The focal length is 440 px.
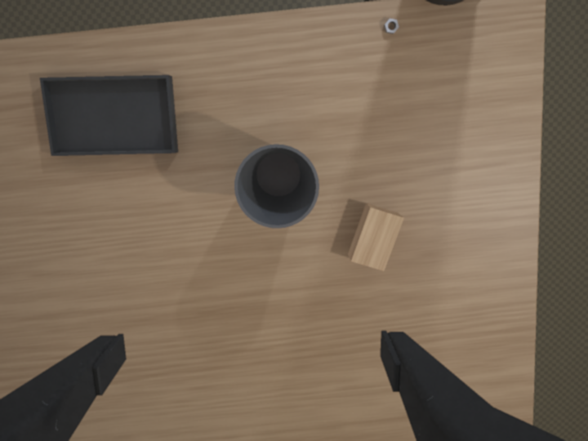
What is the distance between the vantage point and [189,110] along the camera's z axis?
0.470 metres

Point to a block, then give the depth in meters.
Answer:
[375, 237], 0.479 meters

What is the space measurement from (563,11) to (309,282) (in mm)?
1292

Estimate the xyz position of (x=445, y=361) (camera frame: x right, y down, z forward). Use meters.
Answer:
(0.189, 0.176, 0.545)

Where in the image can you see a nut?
[395,26]

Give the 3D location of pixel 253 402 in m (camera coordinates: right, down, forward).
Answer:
(-0.051, 0.230, 0.553)

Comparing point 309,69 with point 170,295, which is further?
point 170,295

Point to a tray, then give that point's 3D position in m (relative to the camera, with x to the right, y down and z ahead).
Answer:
(109, 115), at (-0.197, -0.112, 0.467)

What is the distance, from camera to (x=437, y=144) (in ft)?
1.586

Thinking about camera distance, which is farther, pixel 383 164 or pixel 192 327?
pixel 192 327

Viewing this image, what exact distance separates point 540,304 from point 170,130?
147.1 centimetres

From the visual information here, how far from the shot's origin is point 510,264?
0.517m

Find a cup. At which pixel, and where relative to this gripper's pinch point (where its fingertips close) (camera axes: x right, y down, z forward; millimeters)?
(276,186), offset (-10, -68, 381)

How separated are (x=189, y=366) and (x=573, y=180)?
54.20 inches

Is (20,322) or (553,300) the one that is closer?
(20,322)

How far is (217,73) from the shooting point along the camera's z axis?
46.2 cm

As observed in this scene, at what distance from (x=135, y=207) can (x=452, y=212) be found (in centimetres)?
36.1

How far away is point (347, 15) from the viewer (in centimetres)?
45.1

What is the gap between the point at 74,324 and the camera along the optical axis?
0.524m

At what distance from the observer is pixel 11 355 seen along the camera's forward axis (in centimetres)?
53.2

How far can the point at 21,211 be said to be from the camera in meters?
0.492
